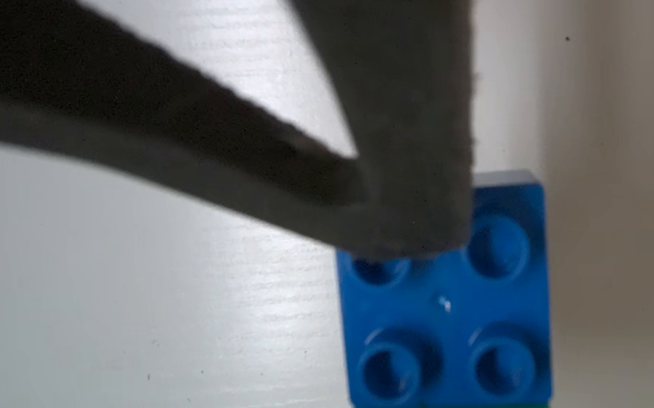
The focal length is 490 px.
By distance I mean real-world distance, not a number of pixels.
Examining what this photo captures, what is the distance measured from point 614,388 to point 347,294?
0.132m

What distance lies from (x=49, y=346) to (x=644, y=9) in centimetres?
24.0

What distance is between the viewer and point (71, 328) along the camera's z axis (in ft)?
0.693

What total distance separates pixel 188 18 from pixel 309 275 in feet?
0.294

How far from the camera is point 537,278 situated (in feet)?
0.239

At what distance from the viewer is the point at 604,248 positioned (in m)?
0.149

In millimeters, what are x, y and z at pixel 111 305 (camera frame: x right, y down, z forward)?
(-76, 35, 204)

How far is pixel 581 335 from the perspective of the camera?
0.515ft

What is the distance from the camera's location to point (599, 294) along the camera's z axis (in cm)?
15.3

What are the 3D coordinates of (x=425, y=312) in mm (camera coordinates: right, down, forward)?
(17, 17, 79)

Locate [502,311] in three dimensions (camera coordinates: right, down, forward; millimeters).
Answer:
(29, 16, 75)

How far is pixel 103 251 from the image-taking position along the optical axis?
20.0 cm

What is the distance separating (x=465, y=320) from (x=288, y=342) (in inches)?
4.71

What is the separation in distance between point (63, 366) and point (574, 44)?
21.7cm

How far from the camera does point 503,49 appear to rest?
0.481 feet

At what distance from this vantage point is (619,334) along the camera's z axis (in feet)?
0.503

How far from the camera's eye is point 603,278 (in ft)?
0.496

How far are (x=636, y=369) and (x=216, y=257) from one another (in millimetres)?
154
